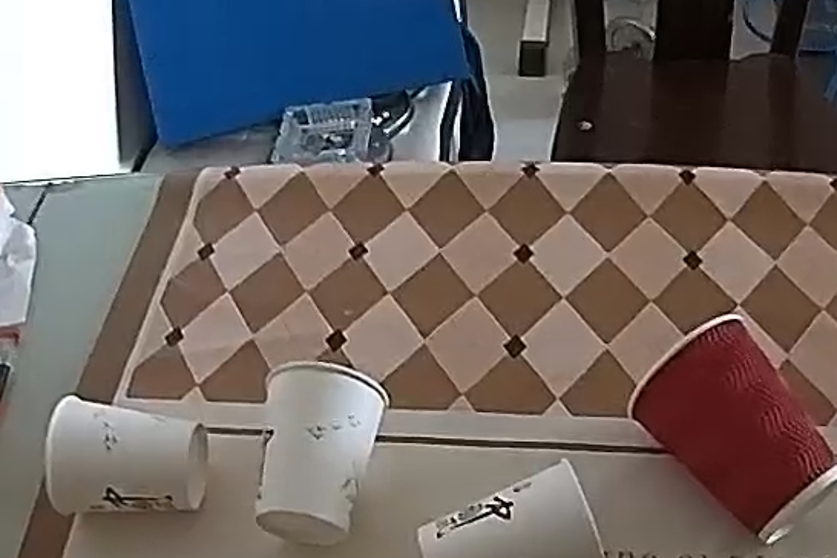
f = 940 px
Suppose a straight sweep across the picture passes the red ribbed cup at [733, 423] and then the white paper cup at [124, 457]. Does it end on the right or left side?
Left.
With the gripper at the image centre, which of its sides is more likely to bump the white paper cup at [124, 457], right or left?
Left.
